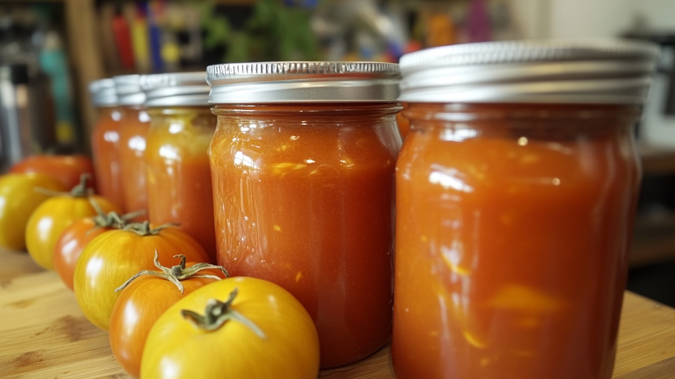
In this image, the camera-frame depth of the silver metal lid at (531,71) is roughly 22.7 cm.
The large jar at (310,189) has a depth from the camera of 28.3 cm.
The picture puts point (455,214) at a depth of 24.6 cm.
